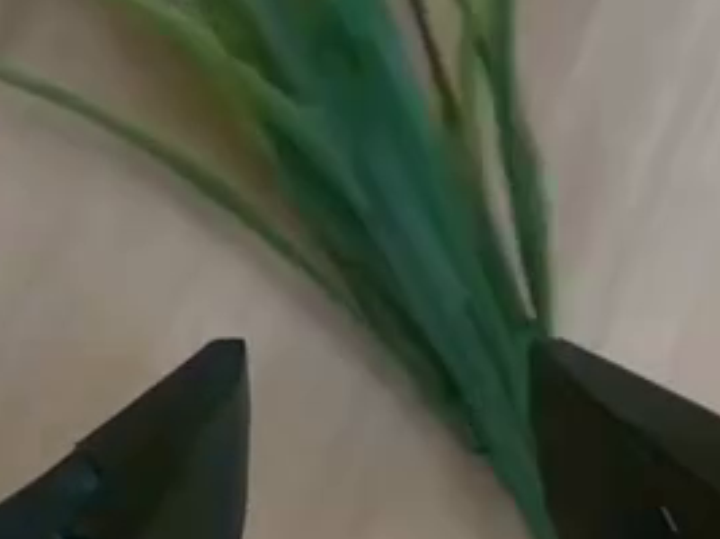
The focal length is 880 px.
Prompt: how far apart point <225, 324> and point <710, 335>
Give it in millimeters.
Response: About 99 mm apart.

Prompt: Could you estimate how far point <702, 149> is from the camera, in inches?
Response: About 7.2 in from the camera.

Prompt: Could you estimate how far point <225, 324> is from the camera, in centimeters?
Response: Roughly 14.4 cm.

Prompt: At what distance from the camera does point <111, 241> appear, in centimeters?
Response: That's 13.8 cm.

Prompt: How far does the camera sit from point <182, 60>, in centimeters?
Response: Approximately 14.4 cm.

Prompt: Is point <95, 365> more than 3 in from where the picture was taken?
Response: yes

